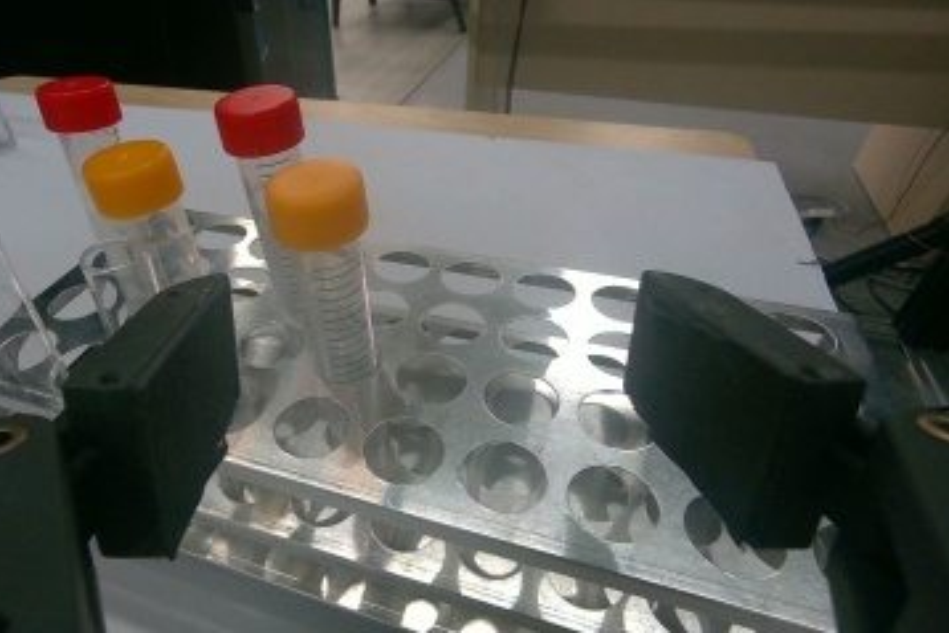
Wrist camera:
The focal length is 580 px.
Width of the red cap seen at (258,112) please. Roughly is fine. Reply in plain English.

Looks like 2 cm.

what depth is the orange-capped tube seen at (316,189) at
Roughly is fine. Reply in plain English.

That's 12 cm.

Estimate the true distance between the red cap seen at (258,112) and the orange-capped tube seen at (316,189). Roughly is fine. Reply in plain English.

It's about 3 cm.

